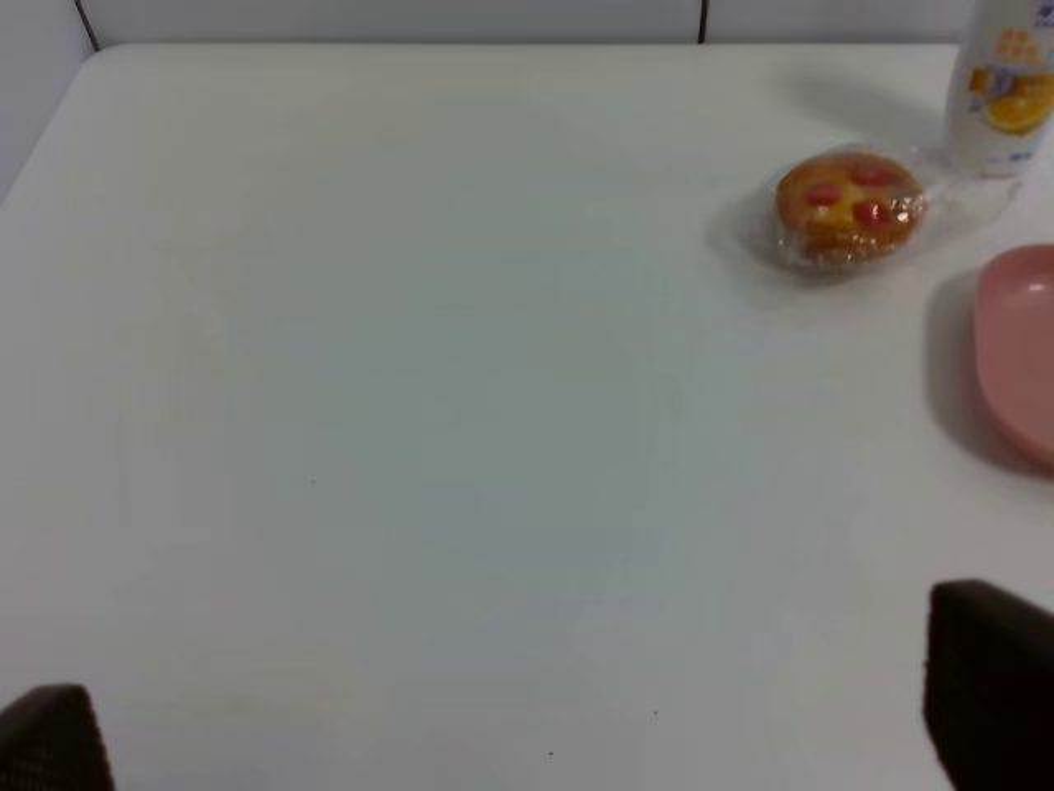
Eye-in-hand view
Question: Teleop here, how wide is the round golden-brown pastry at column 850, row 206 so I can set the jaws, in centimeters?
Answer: Somewhere near 7.1 centimeters.

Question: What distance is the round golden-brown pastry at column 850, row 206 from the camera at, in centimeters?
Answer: About 49.6 centimeters from the camera.

